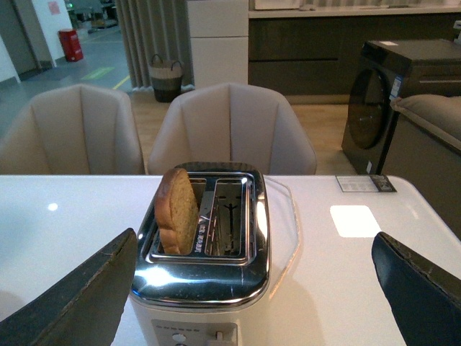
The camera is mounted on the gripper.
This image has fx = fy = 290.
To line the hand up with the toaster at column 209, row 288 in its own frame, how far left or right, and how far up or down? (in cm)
2.7 cm to the left / 15.0 cm down.
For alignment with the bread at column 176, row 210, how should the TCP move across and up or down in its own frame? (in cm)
6.9 cm to the left / 12.5 cm down.
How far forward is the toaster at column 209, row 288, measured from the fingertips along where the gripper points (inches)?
3.9 in.
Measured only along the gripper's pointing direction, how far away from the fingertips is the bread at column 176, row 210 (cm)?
18.5 cm.
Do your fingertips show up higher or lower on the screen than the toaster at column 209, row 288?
Higher.
